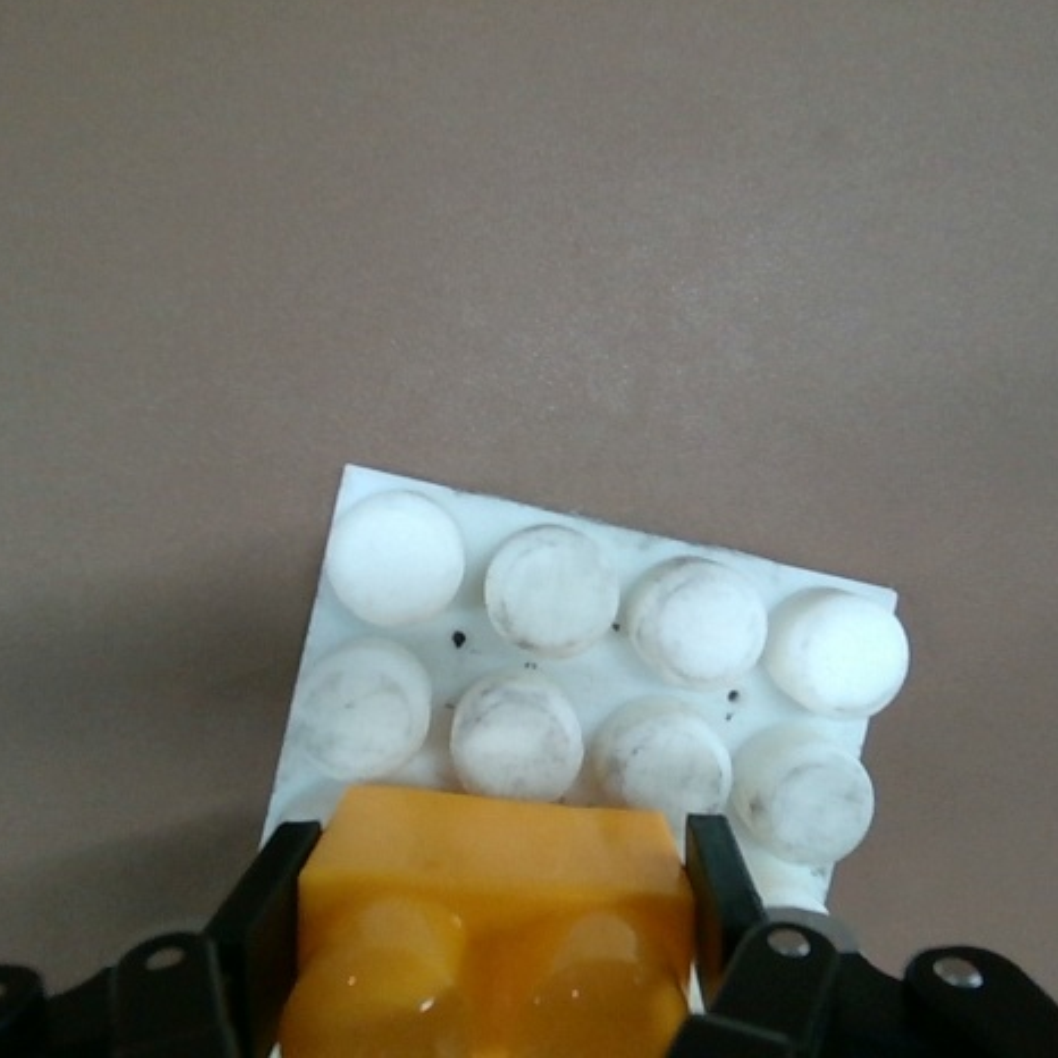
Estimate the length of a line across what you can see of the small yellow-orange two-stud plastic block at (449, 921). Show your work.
Real size ≈ 6.2 cm
Edge pixels: (298, 921), (691, 921)
Size in pixels = 691 - 298 = 393 px
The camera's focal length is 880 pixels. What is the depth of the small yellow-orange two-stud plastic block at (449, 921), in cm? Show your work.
Depth = focal length · real size / size in pixels = 880 · 6.2 / 393 = 13.9 cm
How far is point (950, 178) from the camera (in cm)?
20.5
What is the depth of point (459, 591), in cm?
19.0
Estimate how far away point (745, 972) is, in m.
0.106
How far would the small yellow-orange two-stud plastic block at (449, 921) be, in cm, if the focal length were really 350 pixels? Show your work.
Depth = focal length · real size / size in pixels = 350 · 6.2 / 393 = 5.5 cm
